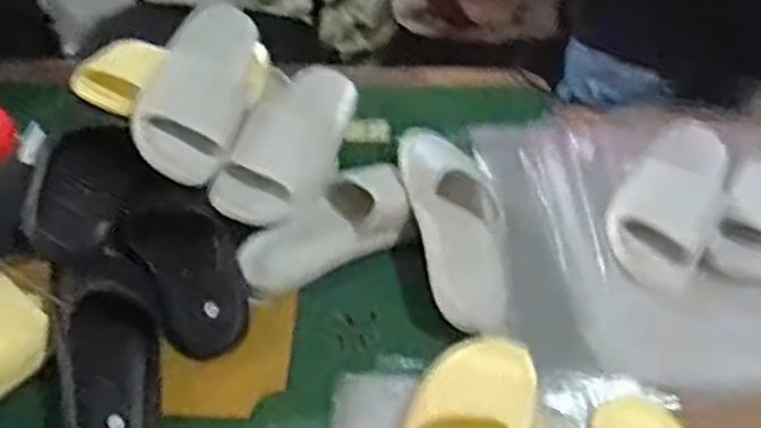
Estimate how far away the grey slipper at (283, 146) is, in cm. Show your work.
Opposite edges: (333, 69), (248, 224)
Physical size across the line of sight ≈ 22.1 cm
Size in the image = sqrt((333 - 248)^2 + (224 - 69)^2) = 177 px
Focal length ≈ 790 px
Distance = focal length * physical size / size in the image = 790 * 22.1 / 177 = 98.6 cm
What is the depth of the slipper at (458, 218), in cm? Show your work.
Opposite edges: (425, 128), (479, 333)
Physical size across the line of sight ≈ 23.7 cm
Size in the image = sqrt((479 - 425)^2 + (333 - 128)^2) = 212 px
Distance = focal length * physical size / size in the image = 790 * 23.7 / 212 = 88.3 cm
